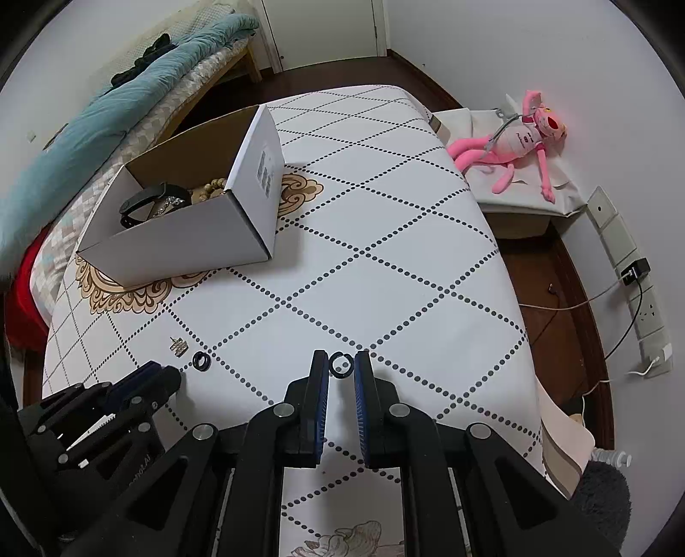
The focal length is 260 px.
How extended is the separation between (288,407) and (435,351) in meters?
0.098

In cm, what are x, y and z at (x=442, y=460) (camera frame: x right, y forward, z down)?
(2.5, 5.3, 4.3)

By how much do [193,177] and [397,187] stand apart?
209 millimetres

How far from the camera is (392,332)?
15.4 centimetres

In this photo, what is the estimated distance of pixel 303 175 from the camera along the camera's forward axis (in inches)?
8.86

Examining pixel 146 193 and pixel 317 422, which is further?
pixel 146 193

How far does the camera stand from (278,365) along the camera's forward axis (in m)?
0.154

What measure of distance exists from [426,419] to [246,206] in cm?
14.2

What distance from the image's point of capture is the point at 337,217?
19.7 centimetres

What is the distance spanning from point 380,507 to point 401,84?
1765mm

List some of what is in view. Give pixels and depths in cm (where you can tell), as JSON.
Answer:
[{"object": "box", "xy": [192, 231], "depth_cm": 14.9}, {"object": "pink plush toy", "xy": [518, 145], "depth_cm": 48.4}, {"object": "teal blanket", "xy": [128, 99]}]

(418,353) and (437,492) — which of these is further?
(418,353)

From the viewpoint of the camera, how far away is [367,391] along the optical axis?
8.7 cm

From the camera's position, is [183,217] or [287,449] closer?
[287,449]

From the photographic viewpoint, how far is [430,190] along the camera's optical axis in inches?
7.75

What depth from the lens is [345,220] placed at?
194mm

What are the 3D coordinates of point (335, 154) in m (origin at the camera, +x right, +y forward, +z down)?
(-0.006, 0.233, -0.132)

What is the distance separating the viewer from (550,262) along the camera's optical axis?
0.601m
